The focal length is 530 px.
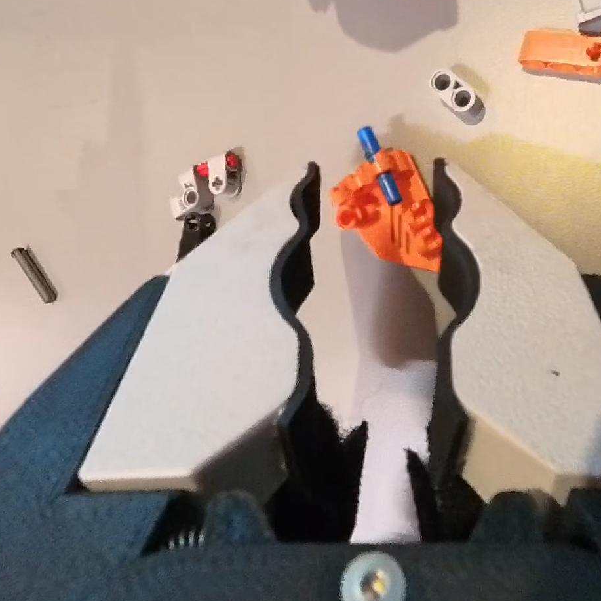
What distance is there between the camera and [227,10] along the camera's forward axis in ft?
0.615

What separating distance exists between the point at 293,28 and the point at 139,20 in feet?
0.255

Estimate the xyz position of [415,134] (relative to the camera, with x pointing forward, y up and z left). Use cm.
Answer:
(15.0, 5.1, -3.6)

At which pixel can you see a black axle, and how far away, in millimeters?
(34, 273), 245 millimeters

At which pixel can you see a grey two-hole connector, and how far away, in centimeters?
(458, 88), 13.7 centimeters

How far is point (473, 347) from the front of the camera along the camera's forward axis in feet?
0.256

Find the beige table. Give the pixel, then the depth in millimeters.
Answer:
(90,35), 230 millimeters

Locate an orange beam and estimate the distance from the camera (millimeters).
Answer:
(567, 56), 117 millimeters

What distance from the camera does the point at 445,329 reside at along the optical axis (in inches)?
5.83

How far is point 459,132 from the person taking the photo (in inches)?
5.60

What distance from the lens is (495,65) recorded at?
135mm

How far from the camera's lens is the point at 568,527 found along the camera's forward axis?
0.205ft

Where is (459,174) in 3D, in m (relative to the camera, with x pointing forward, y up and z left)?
(0.116, 0.030, -0.038)

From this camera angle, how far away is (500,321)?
0.266ft

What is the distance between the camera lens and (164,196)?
20.8cm
